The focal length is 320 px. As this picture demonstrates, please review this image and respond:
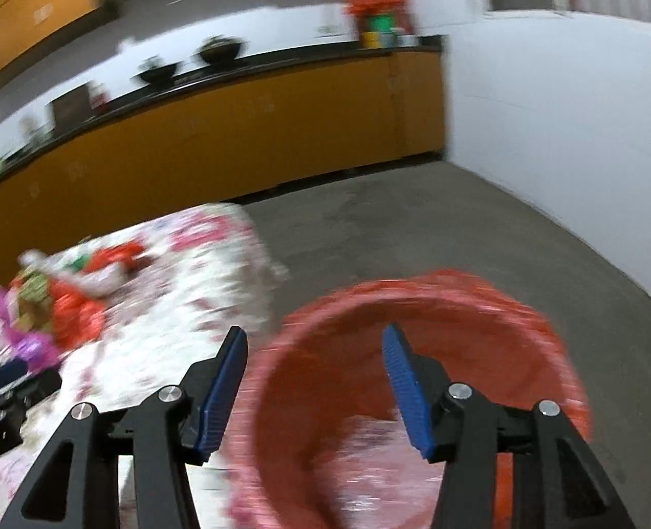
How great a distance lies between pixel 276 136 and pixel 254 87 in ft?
0.993

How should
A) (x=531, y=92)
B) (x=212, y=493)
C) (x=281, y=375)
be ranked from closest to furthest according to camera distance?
(x=212, y=493) < (x=281, y=375) < (x=531, y=92)

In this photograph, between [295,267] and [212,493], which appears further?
[295,267]

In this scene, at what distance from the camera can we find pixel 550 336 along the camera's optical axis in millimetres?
226

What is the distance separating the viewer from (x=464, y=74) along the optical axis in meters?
1.448

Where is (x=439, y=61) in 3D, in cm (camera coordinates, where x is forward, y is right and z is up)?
(154.9, 71.2, 122.6)

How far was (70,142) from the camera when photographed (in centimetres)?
123.1

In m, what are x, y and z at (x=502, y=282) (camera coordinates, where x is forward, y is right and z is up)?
(0.976, 0.617, -0.069)

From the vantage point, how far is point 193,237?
1.518 ft

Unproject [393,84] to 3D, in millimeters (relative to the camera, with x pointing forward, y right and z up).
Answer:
(1584, 404, 1035)

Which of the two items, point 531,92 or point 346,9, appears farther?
point 346,9

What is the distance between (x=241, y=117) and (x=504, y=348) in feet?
5.281

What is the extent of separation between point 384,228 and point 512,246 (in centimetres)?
56.6

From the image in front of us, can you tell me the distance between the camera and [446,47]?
148.2 centimetres

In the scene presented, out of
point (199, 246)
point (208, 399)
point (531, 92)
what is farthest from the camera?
point (531, 92)

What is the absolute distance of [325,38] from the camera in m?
1.788

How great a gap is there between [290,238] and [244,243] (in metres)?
0.933

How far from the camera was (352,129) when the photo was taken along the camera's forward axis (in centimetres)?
168.5

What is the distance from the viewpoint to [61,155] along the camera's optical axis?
4.089 feet

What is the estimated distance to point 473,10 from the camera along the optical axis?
3.718 ft

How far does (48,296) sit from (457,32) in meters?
2.052

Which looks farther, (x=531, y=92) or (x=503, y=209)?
(x=503, y=209)

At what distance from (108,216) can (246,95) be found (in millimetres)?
1059
